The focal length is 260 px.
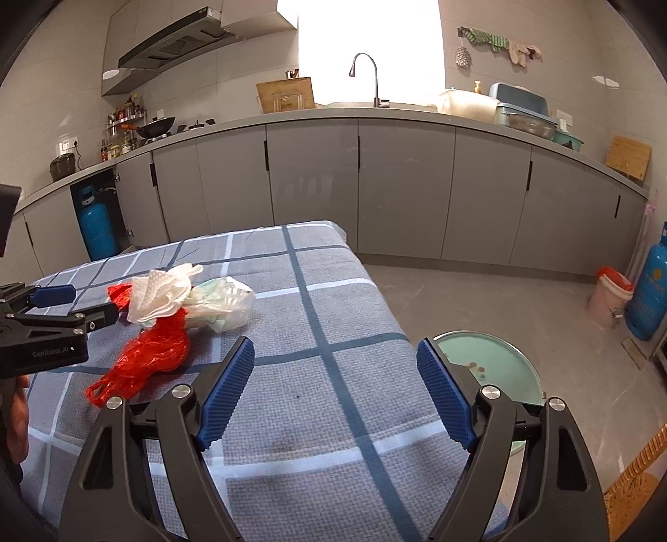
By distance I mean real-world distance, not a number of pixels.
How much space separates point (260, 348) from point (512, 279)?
1421 mm

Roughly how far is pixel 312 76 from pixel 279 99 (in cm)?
27.3

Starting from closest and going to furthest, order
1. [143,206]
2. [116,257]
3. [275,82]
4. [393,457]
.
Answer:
[393,457] → [116,257] → [275,82] → [143,206]

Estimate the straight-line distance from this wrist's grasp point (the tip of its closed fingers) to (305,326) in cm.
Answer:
13.6

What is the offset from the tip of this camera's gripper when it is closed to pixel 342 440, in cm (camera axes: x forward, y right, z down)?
(2.4, 0.4, 7.9)

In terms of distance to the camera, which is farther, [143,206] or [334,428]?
[143,206]

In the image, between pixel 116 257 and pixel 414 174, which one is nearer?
pixel 116 257

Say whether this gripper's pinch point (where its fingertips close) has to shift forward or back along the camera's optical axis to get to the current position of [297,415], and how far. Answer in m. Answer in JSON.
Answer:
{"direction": "forward", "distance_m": 0.043}

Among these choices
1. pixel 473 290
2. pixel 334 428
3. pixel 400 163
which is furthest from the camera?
pixel 473 290

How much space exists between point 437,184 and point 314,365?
3.465ft

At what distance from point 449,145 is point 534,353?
0.929 meters

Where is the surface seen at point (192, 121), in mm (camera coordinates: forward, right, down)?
(1539, -1118, -1200)

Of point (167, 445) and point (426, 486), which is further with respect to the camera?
point (426, 486)

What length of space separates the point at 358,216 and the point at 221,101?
4.564ft

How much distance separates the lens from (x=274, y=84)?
1.232m

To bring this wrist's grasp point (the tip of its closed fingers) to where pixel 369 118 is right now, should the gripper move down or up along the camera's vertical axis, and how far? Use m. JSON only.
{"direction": "up", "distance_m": 0.691}

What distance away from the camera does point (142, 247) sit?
1550 mm

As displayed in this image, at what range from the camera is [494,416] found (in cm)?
5.7

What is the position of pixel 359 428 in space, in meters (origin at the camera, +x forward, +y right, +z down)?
(0.161, 0.018, 0.111)

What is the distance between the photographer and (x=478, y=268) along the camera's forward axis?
120.5 cm

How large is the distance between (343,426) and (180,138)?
4.982 ft

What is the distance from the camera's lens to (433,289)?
114.4 cm

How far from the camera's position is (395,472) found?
0.128 metres

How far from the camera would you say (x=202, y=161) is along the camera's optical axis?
3.782ft

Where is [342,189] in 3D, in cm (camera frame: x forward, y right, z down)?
(113.0, 3.5, -38.3)

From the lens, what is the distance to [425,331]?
92.7cm

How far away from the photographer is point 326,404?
18.0 centimetres
